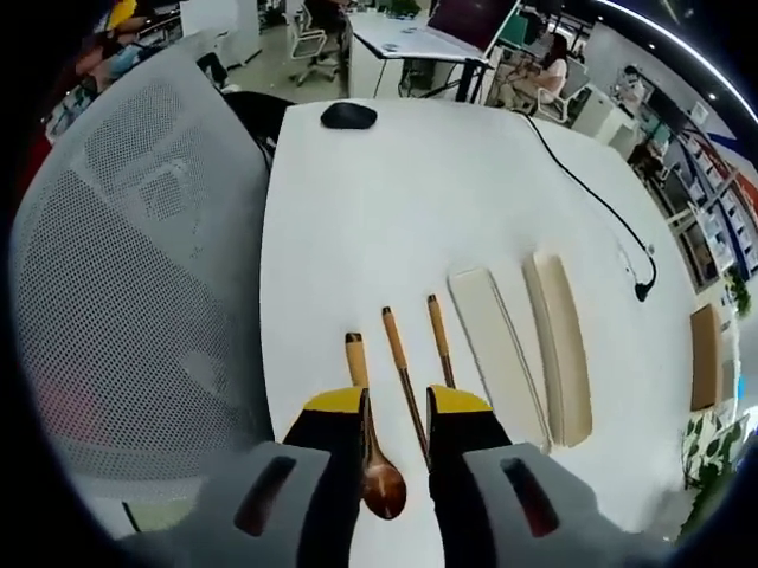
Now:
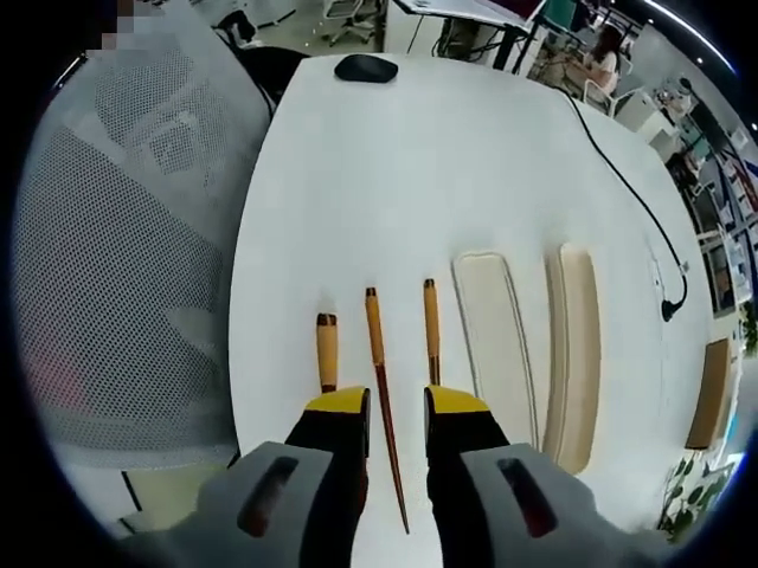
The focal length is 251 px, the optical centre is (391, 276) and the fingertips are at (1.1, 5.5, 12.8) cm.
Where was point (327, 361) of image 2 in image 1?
[357, 372]
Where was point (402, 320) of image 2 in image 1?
[414, 330]
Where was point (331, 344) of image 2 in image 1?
[359, 358]
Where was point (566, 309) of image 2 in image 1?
[545, 304]
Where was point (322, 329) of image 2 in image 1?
[350, 345]
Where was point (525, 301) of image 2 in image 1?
[510, 302]
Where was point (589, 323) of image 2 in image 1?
[567, 312]
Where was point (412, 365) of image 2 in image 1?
[428, 366]
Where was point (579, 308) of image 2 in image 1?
[556, 301]
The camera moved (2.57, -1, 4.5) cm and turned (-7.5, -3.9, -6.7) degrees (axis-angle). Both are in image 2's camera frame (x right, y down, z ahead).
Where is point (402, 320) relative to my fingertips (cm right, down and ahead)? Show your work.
In image 1: (414, 330)
Lens distortion: small
Without the rotation = (414, 330) rotated by (7.5, 3.9, 6.7) degrees = (426, 300)
Shift in x = 426 - 402 = 24 px
Pixels from centre = 426 - 391 = 35 px
Depth = (focal length × move right - pixels from centre × move ahead) / shift = (251 × 2.57 - 35 × 4.5) / 24 = (645.07 - 157.5) / 24 = 487.57 / 24 = 20.3 cm
Right of the camera = (x - centre x) × depth / focal length = (402 - 391) × 20.3 / 251 = 0.9 cm
Down from the camera = (y - centre y) × depth / focal length = (320 - 276) × 20.3 / 251 = 3.6 cm
From the fingertips = (right, down, depth) - fingertips = (0.9, 3.6, 20.3) - (1.1, 5.5, 12.8) = (-0.2, -1.9, 7.5) cm
Is that point where the fingertips would close? no
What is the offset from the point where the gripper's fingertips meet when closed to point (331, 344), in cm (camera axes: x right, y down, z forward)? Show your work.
In image 1: (359, 358)
Lens distortion: small
Without the rotation = (359, 358) rotated by (7.5, 3.9, 6.7) degrees = (370, 319)
Shift in x = 370 - 331 = 39 px
Pixels from centre = 370 - 391 = -21 px
Depth = (focal length × move right - pixels from centre × move ahead) / shift = (251 × 2.57 - (-21) × 4.5) / 39 = (645.07 - (-94.5)) / 39 = 739.57 / 39 = 19.0 cm
Right of the camera ≈ -4.8 cm
Down from the camera ≈ 5.4 cm
From the fingertips = (right, down, depth) - fingertips = (-4.8, 5.4, 19.0) - (1.1, 5.5, 12.8) = (-5.9, -0.1, 6.2) cm
Is that point where the fingertips would close? no
